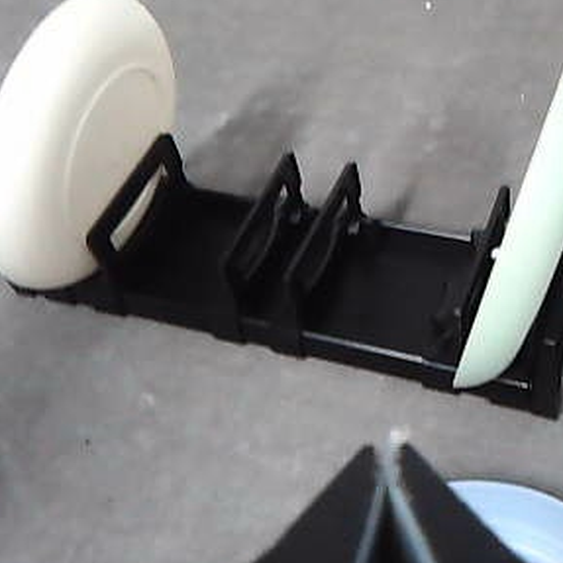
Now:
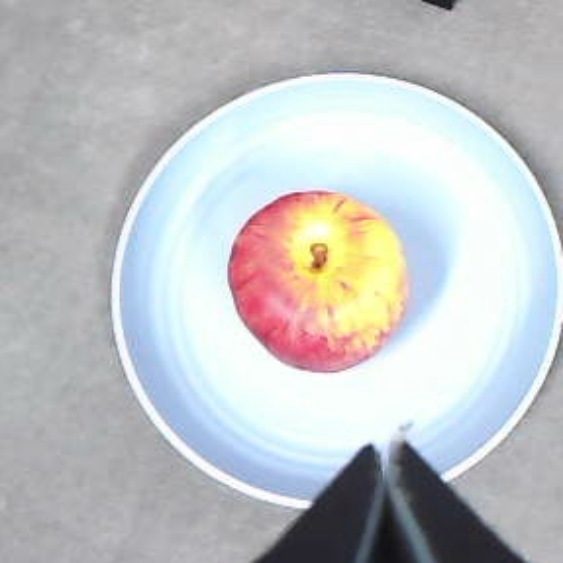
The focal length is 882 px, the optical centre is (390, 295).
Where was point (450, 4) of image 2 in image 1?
[555, 416]
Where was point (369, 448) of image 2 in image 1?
on the gripper
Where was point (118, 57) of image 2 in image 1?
[276, 473]
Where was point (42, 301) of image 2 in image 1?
out of view
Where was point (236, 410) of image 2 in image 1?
out of view
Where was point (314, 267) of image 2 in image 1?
out of view
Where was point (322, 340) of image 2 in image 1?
out of view
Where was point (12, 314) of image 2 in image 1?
out of view
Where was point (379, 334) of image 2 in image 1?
out of view
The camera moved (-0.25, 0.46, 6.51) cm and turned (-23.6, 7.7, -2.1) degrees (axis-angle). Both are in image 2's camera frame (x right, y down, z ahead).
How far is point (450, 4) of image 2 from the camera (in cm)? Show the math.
Match in image 1: (555, 416)
Lens distortion: small
With the camera's turn undone = (555, 416) rotated by (23.6, -7.7, 2.1) degrees = (438, 50)
Parallax in y = 50 - 4 = 46 px
Pixels from centre = 50 - 295 = -245 px
Depth = (focal length · move down - pixels from centre · move ahead) / parallax = (882 · 0.46 - (-245) · 6.51) / 46 = (405.72 - (-1594.95)) / 46 = 2000.67 / 46 = 43.5 cm
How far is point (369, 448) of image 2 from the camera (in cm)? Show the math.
Match in image 1: it moves with the camera, so can't triangulate
Depth ≈ 13.2 cm
